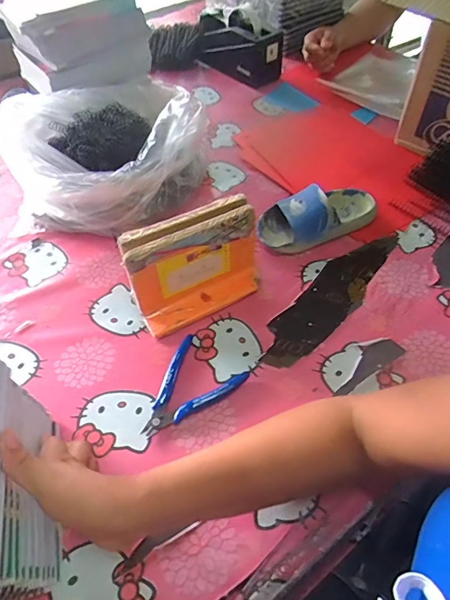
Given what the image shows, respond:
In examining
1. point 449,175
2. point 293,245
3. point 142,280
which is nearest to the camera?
point 142,280

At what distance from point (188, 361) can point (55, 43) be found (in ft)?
1.844

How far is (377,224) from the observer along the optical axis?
1.947 ft

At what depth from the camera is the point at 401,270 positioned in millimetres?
548

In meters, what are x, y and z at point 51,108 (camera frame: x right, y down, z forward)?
(-0.252, -0.279, 0.603)

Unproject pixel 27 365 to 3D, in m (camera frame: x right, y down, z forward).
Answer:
(-0.228, 0.076, 0.480)

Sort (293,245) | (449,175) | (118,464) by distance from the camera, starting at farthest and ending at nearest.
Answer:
(449,175)
(293,245)
(118,464)

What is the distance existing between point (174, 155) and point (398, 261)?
342 millimetres

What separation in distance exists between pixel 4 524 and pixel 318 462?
9.31 inches

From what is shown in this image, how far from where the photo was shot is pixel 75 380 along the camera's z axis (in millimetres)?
467

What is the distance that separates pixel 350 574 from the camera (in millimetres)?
448

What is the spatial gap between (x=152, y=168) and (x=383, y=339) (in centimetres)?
37.1

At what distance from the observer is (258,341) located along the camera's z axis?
49.1cm

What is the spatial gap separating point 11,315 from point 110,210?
0.189 meters

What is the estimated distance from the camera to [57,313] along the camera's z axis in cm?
52.5

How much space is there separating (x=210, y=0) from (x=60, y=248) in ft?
2.947

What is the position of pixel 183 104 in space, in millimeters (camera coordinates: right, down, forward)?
(-62, -294, 624)

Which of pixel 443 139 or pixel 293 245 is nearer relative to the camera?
pixel 293 245

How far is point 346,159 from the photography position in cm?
81.7

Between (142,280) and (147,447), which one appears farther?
(142,280)

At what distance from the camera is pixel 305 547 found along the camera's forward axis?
0.359 meters

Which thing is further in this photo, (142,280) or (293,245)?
(293,245)

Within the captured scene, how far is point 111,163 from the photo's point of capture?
0.564m
